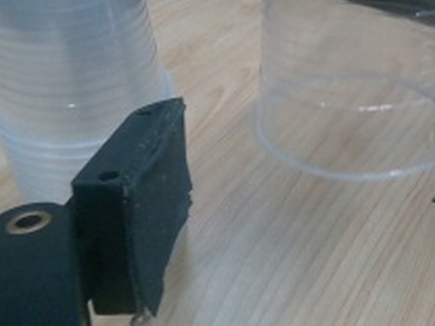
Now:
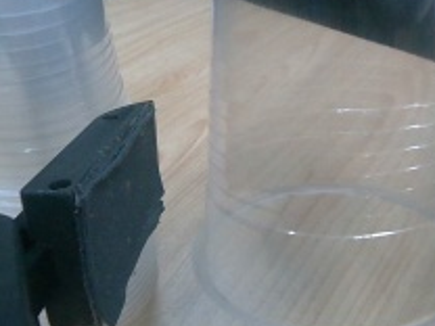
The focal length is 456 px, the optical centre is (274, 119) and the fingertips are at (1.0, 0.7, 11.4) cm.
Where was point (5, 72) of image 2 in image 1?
[52, 32]
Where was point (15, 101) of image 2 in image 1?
[61, 59]
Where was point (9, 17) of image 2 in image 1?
out of view
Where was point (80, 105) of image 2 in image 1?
[120, 64]
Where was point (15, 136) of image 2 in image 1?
[61, 93]
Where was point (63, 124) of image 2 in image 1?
[105, 81]
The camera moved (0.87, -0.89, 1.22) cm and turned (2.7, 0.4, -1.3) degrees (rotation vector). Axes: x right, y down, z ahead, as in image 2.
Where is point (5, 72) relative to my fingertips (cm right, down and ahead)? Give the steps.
Match in image 1: (52, 32)
Lens distortion: small
Corrected for the turn = (52, 32) rotated by (-2.7, -0.4, 1.3) degrees = (52, 49)
Parallax in x = 52 - 5 = 47 px
Pixels from centre = 52 - 274 = -222 px
Depth = (focal length * move right - pixels from centre * move ahead) / parallax = (456 * 0.87 - (-222) * 1.22) / 47 = (396.72 - (-270.84)) / 47 = 667.56 / 47 = 14.2 cm
Right of the camera = (x - centre x) * depth / focal length = (5 - 274) * 14.2 / 456 = -8.4 cm
Down from the camera = (y - centre y) * depth / focal length = (72 - 119) * 14.2 / 456 = -1.5 cm
From the fingertips = (right, down, depth) - fingertips = (-8.4, -1.5, 14.2) - (1.0, 0.7, 11.4) = (-9.4, -2.2, 2.8) cm
If I closed now, would that point be between the fingertips? no
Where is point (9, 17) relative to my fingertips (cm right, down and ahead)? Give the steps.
Match in image 1: out of view, so can't triangulate
Depth by eye ≈ 12.6 cm
Right of the camera = (x - centre x) * depth / focal length = (9 - 274) * 12.6 / 456 = -7.3 cm
Down from the camera = (y - centre y) * depth / focal length = (17 - 119) * 12.6 / 456 = -2.8 cm
From the fingertips = (right, down, depth) - fingertips = (-7.3, -2.8, 12.6) - (1.0, 0.7, 11.4) = (-8.3, -3.5, 1.2) cm
If I closed now, would that point be between the fingertips? no
